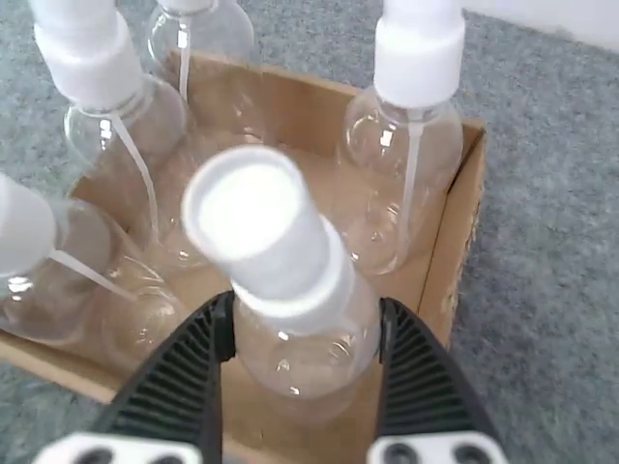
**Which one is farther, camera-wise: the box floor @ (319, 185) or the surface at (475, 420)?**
The box floor @ (319, 185)

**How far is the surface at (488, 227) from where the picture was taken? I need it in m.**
~0.255 metres

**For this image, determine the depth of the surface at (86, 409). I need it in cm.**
~21.4 centimetres

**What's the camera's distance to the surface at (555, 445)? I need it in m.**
~0.205 metres

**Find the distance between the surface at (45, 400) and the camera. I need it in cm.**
~21.6 centimetres

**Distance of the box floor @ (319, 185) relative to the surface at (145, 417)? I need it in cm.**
~21.3 centimetres

